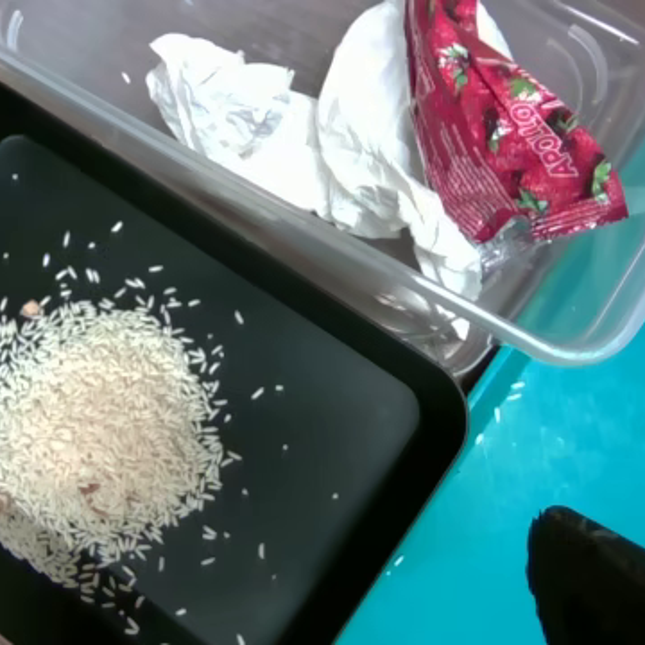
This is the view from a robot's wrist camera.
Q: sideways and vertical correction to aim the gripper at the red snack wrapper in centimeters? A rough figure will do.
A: Right: 10 cm, up: 3 cm
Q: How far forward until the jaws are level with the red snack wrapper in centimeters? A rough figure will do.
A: 14 cm
